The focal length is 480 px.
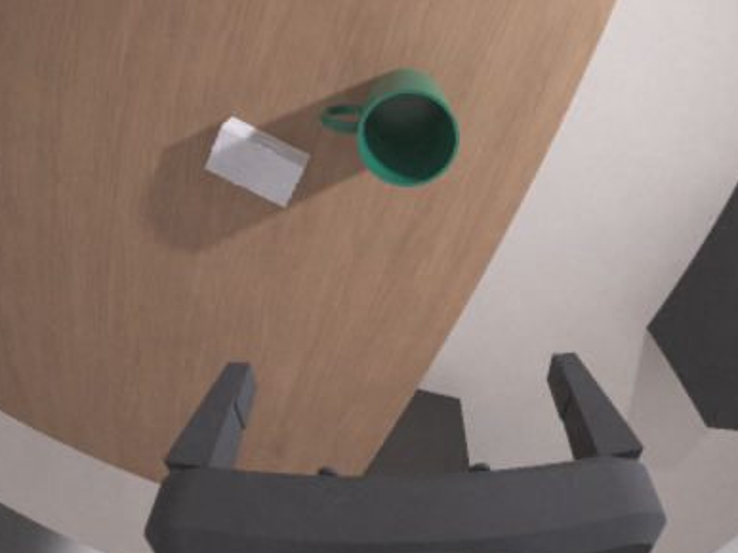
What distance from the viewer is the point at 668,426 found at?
6.755 ft

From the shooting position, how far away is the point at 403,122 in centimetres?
44.5

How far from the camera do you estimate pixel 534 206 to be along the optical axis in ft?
4.68

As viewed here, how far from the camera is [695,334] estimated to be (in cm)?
141.0

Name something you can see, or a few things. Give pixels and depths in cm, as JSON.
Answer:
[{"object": "mug", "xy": [401, 128], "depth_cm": 44.8}, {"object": "block", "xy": [256, 161], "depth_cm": 43.9}]

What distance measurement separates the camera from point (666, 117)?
1.23m

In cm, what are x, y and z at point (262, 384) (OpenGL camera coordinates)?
(-15.1, -15.5, -65.7)

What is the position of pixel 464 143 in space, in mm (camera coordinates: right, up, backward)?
(96, 132, -458)

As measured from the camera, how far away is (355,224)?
0.51 metres

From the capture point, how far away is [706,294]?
1.40m

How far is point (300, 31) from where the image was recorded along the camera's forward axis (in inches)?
15.83

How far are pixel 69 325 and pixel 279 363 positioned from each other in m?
0.33
